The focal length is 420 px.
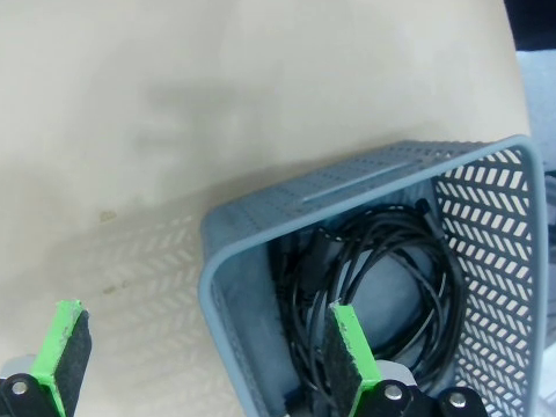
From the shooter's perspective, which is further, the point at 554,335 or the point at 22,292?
the point at 554,335

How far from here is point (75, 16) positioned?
258 mm

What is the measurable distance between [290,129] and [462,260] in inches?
7.42

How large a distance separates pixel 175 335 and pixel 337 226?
15.7cm

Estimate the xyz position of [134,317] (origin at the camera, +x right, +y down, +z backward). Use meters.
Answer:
(-0.112, 0.088, -0.314)

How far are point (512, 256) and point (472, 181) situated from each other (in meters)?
0.07

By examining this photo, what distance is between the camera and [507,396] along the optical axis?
0.32 metres

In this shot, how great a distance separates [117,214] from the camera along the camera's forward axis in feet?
0.97

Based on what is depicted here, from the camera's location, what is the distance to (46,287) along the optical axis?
0.29 m

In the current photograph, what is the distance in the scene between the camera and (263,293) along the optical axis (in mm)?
334

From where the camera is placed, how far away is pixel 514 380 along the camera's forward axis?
31.1cm

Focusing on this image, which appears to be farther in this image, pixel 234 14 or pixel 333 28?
pixel 333 28

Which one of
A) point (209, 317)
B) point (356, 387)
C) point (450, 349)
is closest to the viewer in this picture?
point (356, 387)

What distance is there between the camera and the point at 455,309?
346 mm

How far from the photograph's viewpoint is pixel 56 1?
9.89 inches

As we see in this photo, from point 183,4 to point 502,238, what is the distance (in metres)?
0.29

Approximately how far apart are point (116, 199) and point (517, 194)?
0.28 metres

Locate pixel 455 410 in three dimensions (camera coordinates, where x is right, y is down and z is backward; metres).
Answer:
(0.042, 0.046, -0.084)

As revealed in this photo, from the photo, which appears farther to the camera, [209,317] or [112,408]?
[112,408]

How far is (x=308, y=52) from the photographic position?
0.31 meters

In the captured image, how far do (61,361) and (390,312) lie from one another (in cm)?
32.1

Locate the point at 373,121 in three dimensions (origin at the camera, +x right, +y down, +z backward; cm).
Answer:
(7.8, -7.0, -33.2)

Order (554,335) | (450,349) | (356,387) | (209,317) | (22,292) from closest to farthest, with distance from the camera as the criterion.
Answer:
(356,387) < (209,317) < (22,292) < (450,349) < (554,335)
